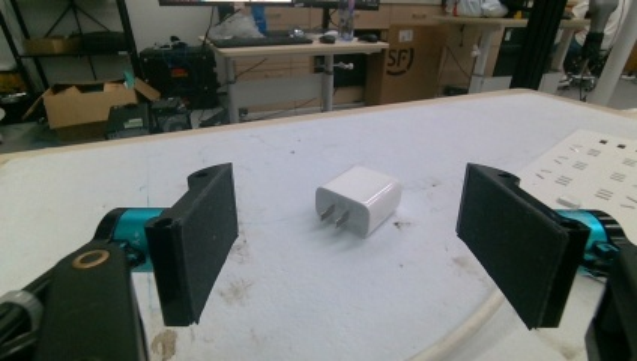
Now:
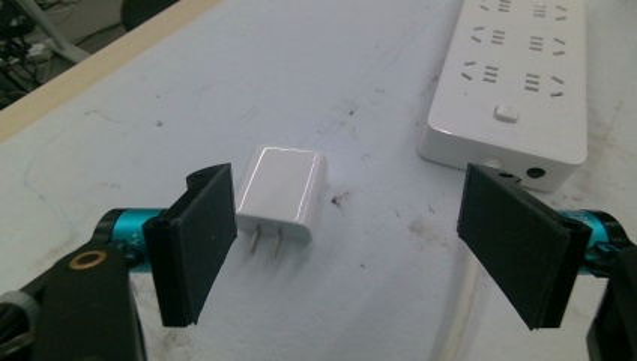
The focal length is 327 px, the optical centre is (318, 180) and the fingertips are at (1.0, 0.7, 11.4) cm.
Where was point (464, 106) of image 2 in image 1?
[530, 189]
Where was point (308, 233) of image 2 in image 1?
[368, 220]
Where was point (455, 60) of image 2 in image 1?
[534, 167]
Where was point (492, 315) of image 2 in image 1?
[510, 341]
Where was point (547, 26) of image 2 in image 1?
[633, 171]
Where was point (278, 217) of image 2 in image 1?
[352, 197]
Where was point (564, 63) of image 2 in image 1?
out of view
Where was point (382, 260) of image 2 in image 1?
[419, 269]
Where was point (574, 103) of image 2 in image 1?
out of view
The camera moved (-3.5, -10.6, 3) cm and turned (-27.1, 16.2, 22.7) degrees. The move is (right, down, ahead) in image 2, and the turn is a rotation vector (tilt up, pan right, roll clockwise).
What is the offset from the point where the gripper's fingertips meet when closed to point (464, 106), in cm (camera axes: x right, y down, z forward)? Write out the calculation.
In image 1: (530, 189)
Lens distortion: small
With the camera's turn undone = (530, 189) rotated by (27.1, -16.2, -22.7) degrees = (395, -34)
Shift in y = -34 - 106 = -140 px
Pixels from centre = -34 - 180 = -214 px
Depth = (focal length * move down - pixels from centre * move ahead) / shift = (327 * (-10.6) - (-214) * 3) / (-140) = (-3466.2 - (-642)) / (-140) = -2824.2 / (-140) = 20.2 cm
Right of the camera = (x - centre x) * depth / focal length = (464 - 318) * 20.2 / 327 = 9.0 cm
Down from the camera = (y - centre y) * depth / focal length = (106 - 180) * 20.2 / 327 = -4.6 cm
From the fingertips = (right, down, depth) - fingertips = (9.0, -4.6, 20.2) - (1.0, 0.7, 11.4) = (8.0, -5.3, 8.8) cm
Between the fingers? no
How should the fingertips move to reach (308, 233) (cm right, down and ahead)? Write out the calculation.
In image 1: (368, 220)
Lens distortion: small
With the camera's turn undone = (368, 220) rotated by (27.1, -16.2, -22.7) degrees = (256, 58)
Shift in y = 58 - 233 = -175 px
Pixels from centre = 58 - 180 = -122 px
Depth = (focal length * move down - pixels from centre * move ahead) / shift = (327 * (-10.6) - (-122) * 3) / (-175) = (-3466.2 - (-366)) / (-175) = -3100.2 / (-175) = 17.7 cm
Right of the camera = (x - centre x) * depth / focal length = (308 - 318) * 17.7 / 327 = -0.5 cm
Down from the camera = (y - centre y) * depth / focal length = (233 - 180) * 17.7 / 327 = 2.9 cm
From the fingertips = (right, down, depth) - fingertips = (-0.5, 2.9, 17.7) - (1.0, 0.7, 11.4) = (-1.5, 2.2, 6.3) cm
Between the fingers? no
